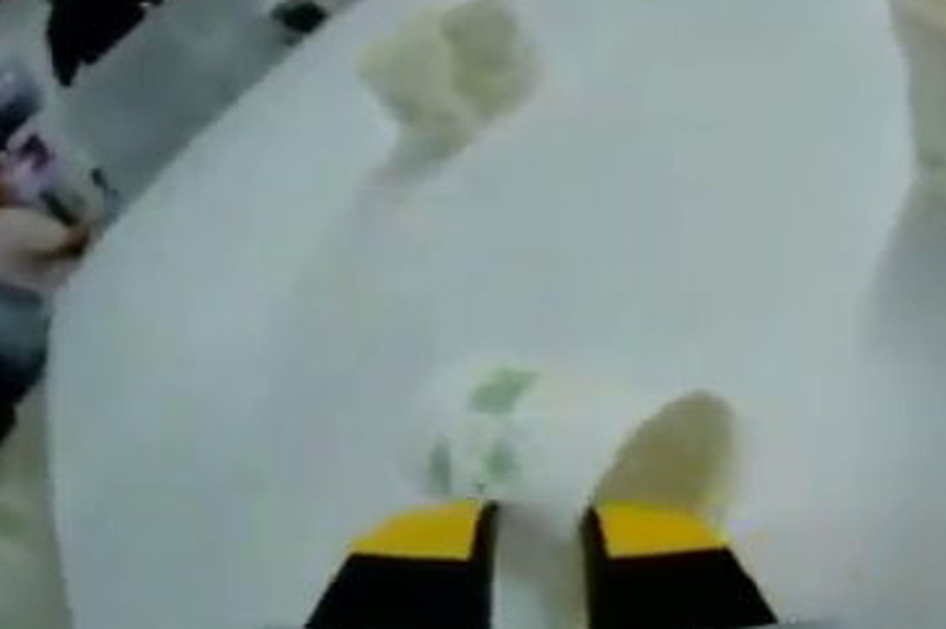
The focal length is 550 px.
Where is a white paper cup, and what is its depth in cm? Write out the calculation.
Position in the image: (405, 68)
Opposite edges: (386, 108), (455, 73)
Apparent size = √((455 − 386)² + (108 − 73)²) = 77 px
Physical size ≈ 5.3 cm
Depth = focal length × physical size ÷ apparent size = 550 × 5.3 ÷ 77 = 37.9 cm
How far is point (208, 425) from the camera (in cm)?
29.6
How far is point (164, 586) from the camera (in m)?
0.220
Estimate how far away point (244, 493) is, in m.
0.246
